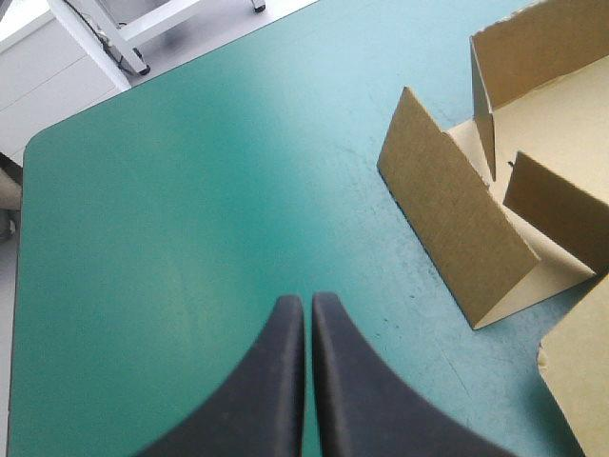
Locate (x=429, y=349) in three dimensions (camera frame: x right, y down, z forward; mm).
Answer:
(101, 114, 371)

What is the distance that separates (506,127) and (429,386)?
9.75 inches

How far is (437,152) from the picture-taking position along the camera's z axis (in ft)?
1.201

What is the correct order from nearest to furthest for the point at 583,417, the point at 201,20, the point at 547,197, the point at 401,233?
the point at 583,417, the point at 547,197, the point at 401,233, the point at 201,20

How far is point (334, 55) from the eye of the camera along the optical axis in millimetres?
571

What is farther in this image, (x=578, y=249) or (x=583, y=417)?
(x=578, y=249)

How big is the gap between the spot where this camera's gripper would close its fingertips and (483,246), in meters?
0.254

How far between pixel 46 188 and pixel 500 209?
55.0 centimetres

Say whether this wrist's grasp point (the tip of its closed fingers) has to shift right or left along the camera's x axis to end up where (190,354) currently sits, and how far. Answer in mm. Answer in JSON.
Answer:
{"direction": "left", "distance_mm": 102}

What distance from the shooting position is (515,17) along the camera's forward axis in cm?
37.9

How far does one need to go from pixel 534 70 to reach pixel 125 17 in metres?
2.191

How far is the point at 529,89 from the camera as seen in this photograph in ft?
1.485

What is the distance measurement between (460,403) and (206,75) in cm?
48.8

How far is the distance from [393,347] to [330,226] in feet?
0.423

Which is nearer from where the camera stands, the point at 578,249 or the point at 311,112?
the point at 578,249

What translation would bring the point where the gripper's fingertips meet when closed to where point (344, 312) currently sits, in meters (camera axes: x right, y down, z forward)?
(0.008, -0.008, -0.017)

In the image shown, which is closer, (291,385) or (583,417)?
(291,385)

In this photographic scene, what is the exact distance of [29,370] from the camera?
480 millimetres

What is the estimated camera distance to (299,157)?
510 mm

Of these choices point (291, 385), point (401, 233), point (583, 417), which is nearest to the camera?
point (291, 385)

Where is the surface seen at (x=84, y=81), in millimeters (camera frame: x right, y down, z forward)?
(-696, -399, 1529)

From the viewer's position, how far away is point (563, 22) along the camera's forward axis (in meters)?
0.398

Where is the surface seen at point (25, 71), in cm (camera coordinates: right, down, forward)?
(-82.9, -40.2, 143.3)

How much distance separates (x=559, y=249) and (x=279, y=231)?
0.803ft

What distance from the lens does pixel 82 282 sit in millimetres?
516

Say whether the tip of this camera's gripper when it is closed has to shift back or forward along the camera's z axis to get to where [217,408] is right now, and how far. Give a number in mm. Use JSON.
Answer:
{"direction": "back", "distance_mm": 50}

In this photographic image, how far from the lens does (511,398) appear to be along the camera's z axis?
33.8cm
